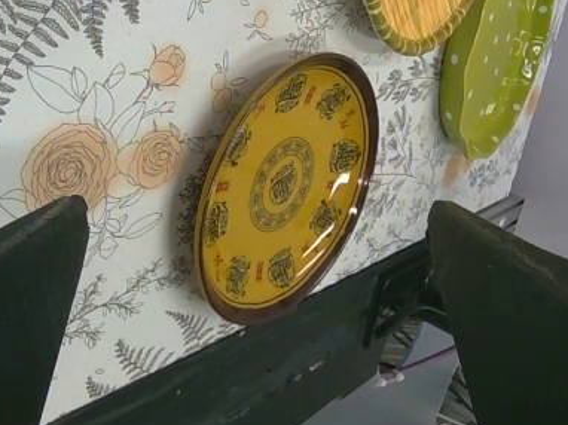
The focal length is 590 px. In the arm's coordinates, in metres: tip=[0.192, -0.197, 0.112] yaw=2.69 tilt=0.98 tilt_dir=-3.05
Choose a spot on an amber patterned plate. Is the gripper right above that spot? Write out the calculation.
Amber patterned plate: pixel (292, 170)
Where the gripper would land: (46, 123)
Offset right in the picture ≈ 0.136 m
Offset up in the picture ≈ -0.072 m
Picture right, in the arm's axes = (cos(yaw), sin(yaw)) = (cos(2.69), sin(2.69)) = (-0.900, 0.436)
Picture up, in the arm's axes = (-sin(yaw), cos(yaw)) = (-0.436, -0.900)
Move = offset right × picture right + offset up × picture up = 0.136 × (-0.900, 0.436) + (-0.072) × (-0.436, -0.900) = (-0.091, 0.124) m
Target = tip + move = (0.192, -0.197) + (-0.091, 0.124) = (0.101, -0.073) m
Distance to move = √((-0.091)² + 0.124²) = 0.154 m
Lined up (within 0.02 m)? 0.154 ≥ 0.02, so no
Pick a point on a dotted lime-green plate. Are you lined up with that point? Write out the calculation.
Dotted lime-green plate: pixel (497, 46)
Where the gripper would land: (46, 123)
Offset right in the picture ≈ 0.416 m
Offset up in the picture ≈ -0.060 m, ignoring height (the point only appears above the landing spot because of the viewpoint)
Picture right, in the arm's axes = (cos(yaw), sin(yaw)) = (cos(2.69), sin(2.69)) = (-0.900, 0.436)
Picture up, in the arm's axes = (-sin(yaw), cos(yaw)) = (-0.436, -0.900)
Move = offset right × picture right + offset up × picture up = 0.416 × (-0.900, 0.436) + (-0.060) × (-0.436, -0.900) = (-0.348, 0.235) m
Target = tip + move = (0.192, -0.197) + (-0.348, 0.235) = (-0.156, 0.038) m
Distance to move = √((-0.348)² + 0.235²) = 0.420 m
Lined up (within 0.02 m)? 0.420 ≥ 0.02, so no
